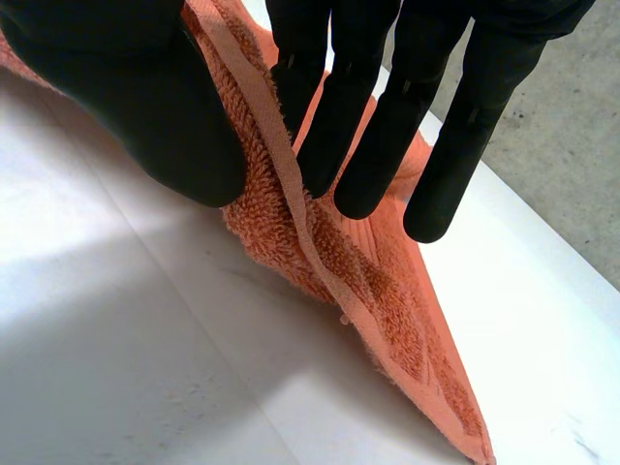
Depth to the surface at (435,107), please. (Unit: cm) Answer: 59.5 cm
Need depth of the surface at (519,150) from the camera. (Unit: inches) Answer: 21.3 in
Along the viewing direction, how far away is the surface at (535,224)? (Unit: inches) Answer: 19.5 in
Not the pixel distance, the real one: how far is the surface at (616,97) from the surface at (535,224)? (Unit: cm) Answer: 17.8 cm
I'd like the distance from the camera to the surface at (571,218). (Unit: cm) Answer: 52.6 cm
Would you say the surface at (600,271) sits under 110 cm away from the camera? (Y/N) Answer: Y
